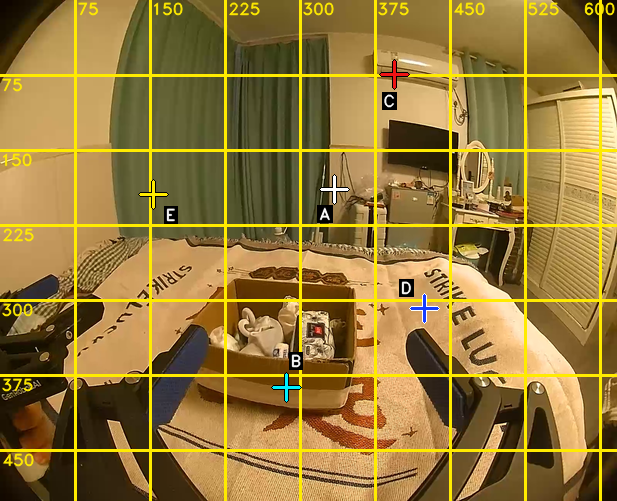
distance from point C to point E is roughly 2.22 metres
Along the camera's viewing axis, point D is 0.42 metres out.
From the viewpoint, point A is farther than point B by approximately 1.94 metres.
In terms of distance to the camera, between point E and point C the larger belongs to point C.
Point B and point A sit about 2.12 metres from each other.
